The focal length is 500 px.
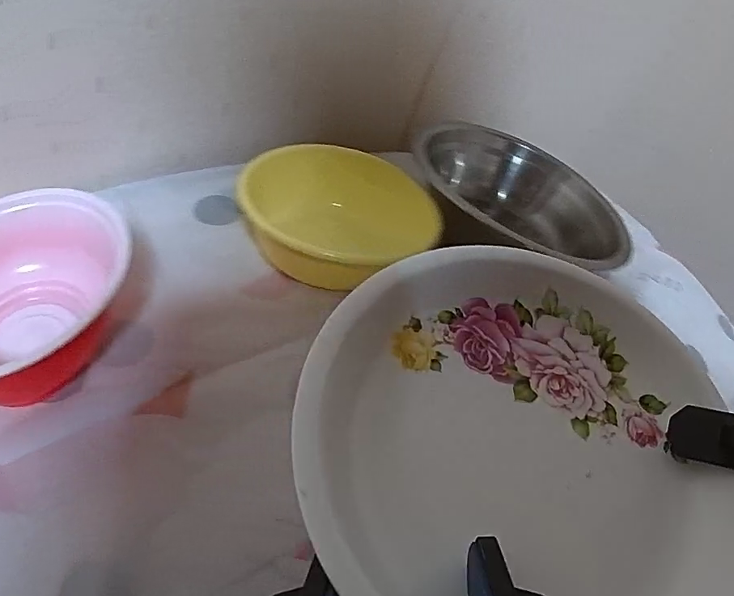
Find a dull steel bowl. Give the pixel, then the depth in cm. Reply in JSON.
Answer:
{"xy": [523, 196], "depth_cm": 40.0}

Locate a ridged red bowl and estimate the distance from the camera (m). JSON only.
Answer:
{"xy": [13, 308], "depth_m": 0.228}

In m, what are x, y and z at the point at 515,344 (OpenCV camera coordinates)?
(0.052, 0.015, 0.168)

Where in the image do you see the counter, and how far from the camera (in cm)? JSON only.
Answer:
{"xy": [31, 503], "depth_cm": 16.2}

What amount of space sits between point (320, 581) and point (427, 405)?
0.230ft

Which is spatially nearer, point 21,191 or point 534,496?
point 534,496

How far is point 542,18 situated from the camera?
45.6cm

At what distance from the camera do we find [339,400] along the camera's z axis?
128 millimetres

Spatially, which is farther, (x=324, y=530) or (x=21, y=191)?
(x=21, y=191)

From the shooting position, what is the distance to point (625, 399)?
0.532ft

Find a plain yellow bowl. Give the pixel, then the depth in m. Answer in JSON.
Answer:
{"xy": [337, 212], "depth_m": 0.337}

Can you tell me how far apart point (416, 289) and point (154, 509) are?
5.37 inches

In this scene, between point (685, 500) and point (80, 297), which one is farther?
point (80, 297)

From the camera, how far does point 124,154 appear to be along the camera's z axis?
0.322 meters

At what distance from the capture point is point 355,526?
0.107m

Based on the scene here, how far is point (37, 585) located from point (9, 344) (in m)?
0.128

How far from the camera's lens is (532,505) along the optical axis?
0.133 m

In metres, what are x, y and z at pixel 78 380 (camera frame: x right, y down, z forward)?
(-0.140, 0.032, 0.210)

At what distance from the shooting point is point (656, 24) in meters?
0.542

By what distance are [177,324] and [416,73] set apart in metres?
0.326

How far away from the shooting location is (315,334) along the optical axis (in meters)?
0.270
